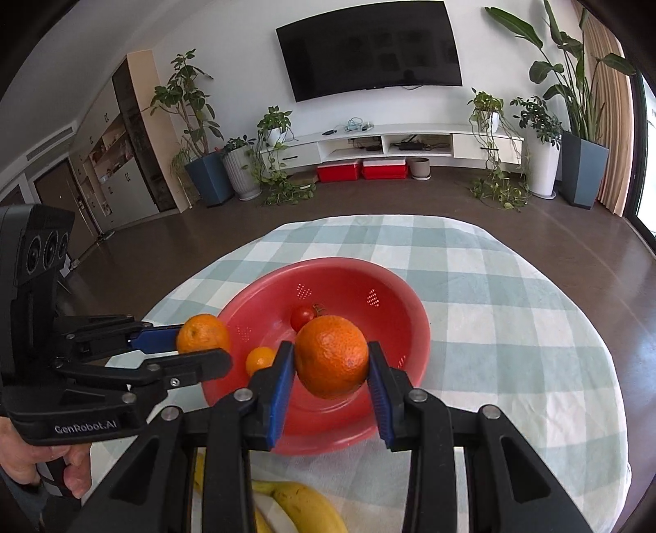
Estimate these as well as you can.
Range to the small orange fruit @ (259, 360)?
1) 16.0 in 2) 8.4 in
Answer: 2)
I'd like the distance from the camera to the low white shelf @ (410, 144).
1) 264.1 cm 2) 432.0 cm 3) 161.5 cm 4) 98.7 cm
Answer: 3)
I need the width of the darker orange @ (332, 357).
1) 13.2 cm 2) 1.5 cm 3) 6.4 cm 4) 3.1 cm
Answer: 4)
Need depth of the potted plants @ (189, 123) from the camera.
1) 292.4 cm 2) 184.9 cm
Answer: 2)
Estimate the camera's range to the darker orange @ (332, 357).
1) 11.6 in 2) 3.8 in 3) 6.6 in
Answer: 2)
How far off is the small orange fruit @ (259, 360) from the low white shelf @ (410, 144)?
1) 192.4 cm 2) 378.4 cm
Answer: 1)
